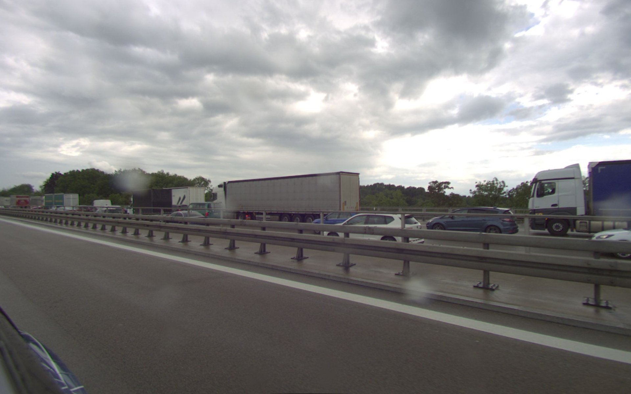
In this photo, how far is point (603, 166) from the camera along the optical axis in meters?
17.1

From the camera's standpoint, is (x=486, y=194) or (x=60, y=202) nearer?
(x=486, y=194)

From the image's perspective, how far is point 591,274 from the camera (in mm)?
4051

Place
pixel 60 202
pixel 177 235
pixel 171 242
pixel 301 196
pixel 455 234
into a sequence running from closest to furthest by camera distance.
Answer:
pixel 455 234
pixel 171 242
pixel 177 235
pixel 301 196
pixel 60 202

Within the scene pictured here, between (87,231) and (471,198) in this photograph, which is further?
(471,198)

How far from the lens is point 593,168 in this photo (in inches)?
690

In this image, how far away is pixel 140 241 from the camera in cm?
1191

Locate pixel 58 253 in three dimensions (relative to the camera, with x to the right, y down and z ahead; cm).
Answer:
(-753, 168, 981)

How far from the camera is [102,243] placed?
12178 mm

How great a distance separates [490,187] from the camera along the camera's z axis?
2743 inches

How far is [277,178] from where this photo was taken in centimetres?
2722

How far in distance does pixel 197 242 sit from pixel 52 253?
408 cm

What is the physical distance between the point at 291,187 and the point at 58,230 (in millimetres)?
15034

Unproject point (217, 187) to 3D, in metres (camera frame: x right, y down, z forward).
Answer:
(-9.31, -0.80, 32.91)

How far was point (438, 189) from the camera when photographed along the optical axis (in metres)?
49.6

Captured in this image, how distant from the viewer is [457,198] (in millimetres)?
48857

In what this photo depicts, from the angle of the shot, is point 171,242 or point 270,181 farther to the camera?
point 270,181

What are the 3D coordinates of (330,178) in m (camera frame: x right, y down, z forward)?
(1.45, -1.20, 23.53)

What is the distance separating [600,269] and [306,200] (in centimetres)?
2122

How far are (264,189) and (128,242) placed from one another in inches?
648

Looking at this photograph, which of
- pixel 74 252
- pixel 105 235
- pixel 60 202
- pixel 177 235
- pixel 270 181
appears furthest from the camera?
pixel 60 202

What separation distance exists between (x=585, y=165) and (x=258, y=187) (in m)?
22.3

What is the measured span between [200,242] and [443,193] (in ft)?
152
